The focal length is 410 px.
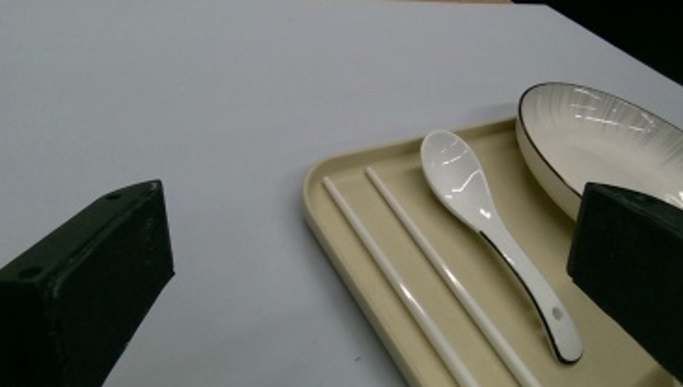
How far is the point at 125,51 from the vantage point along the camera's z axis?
10.23 inches

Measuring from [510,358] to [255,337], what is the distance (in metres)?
0.109

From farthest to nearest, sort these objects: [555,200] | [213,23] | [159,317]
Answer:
[213,23] > [555,200] > [159,317]

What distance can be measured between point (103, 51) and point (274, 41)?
0.406 ft

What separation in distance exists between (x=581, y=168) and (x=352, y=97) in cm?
18.1

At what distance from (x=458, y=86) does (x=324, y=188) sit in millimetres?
196

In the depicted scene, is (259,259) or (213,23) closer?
(259,259)

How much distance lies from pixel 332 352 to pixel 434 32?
0.363 m

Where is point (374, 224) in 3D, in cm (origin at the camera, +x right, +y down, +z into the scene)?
(1.7, 1.6, 21.1)

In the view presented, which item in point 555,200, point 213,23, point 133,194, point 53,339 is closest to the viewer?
point 53,339

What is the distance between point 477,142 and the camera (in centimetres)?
28.8

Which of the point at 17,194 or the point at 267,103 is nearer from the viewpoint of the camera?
the point at 17,194

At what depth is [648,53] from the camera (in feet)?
2.846

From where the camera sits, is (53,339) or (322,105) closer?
(53,339)

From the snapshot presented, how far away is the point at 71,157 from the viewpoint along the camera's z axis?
190mm

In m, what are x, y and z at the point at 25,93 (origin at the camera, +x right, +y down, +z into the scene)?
(-0.171, -0.054, 0.210)

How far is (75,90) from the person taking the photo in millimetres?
222

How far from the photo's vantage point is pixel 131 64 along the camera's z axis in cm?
25.2

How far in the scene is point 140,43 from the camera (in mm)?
270

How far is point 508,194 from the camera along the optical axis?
26.1cm

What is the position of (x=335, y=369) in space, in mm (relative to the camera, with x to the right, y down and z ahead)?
(-2, 68, 157)

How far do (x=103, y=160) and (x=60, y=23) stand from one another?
0.458 feet

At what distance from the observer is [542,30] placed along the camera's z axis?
522mm
